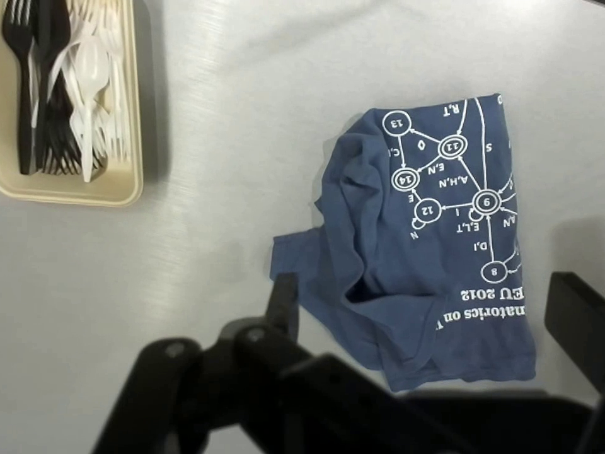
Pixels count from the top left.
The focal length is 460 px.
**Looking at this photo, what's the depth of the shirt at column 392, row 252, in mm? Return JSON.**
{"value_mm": 475}

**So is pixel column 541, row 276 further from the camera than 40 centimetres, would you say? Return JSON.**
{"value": true}

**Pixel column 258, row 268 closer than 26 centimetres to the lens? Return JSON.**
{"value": false}

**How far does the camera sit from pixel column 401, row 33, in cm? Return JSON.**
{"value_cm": 44.6}

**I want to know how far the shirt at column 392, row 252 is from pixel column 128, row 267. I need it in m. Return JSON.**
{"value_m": 0.308}

